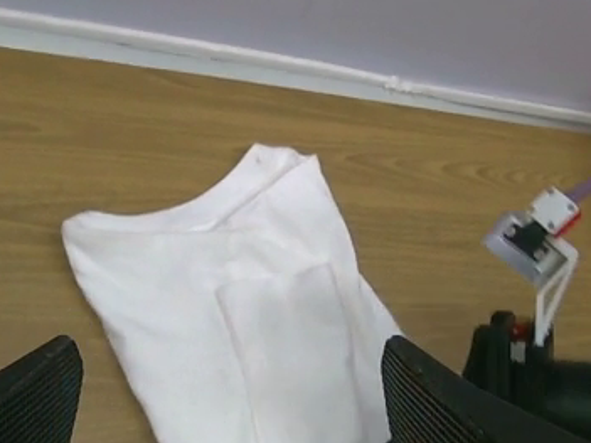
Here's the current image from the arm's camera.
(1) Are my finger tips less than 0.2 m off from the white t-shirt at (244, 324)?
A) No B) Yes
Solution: A
